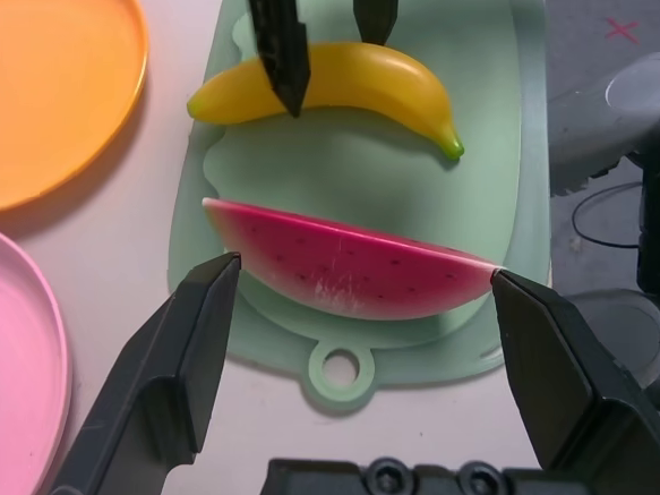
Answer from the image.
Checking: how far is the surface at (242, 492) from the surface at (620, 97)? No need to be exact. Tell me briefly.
Estimated: 47 cm.
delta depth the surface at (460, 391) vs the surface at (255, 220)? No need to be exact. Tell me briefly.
Roughly 4 cm farther from the camera.
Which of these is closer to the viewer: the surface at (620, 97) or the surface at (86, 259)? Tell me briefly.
Looks like the surface at (86, 259).
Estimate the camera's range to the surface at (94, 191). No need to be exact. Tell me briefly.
26 cm or so.
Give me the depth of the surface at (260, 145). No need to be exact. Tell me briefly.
Around 26 cm.
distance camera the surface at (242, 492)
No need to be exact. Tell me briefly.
About 20 cm.
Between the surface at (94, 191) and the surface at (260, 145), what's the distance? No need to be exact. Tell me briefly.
Roughly 10 cm in a straight line.
